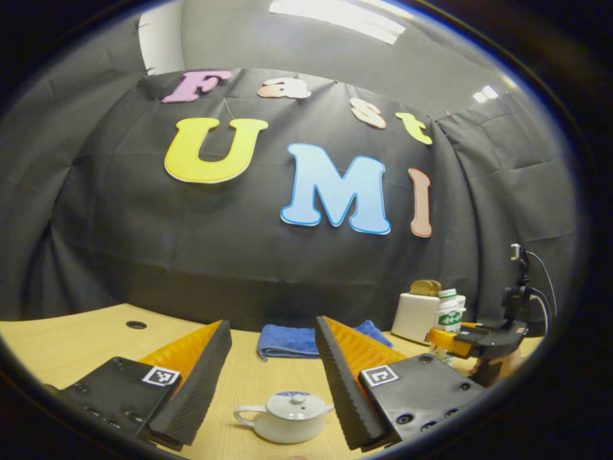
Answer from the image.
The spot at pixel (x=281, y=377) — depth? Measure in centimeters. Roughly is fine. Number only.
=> 29
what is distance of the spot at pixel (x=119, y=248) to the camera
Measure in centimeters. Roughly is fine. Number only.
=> 43
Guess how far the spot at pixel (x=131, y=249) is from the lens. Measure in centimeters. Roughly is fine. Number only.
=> 45
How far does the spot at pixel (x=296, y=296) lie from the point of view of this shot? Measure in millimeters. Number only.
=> 563
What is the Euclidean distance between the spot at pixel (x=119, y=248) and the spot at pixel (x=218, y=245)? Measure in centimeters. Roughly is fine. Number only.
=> 35
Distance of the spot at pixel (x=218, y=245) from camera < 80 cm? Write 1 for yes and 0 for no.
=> 1
